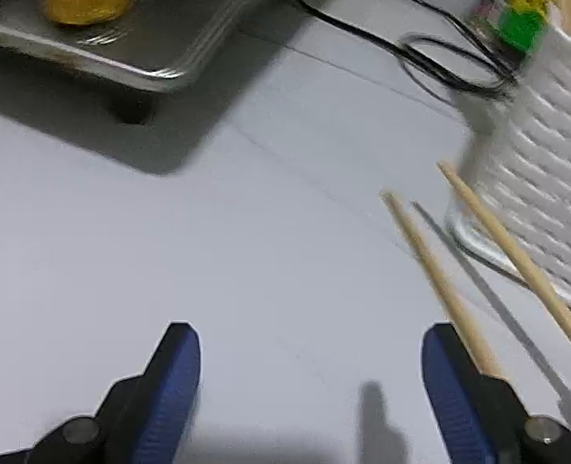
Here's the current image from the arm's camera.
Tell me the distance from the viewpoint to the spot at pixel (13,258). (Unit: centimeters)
I'd estimate 17.5 cm.

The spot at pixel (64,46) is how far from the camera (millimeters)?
It's about 174 mm away.

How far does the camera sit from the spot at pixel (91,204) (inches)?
Approximately 8.0 in.

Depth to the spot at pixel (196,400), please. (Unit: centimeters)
15.6 cm or so.

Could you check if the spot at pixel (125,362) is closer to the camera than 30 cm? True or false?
True

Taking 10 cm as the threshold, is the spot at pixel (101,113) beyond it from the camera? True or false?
True

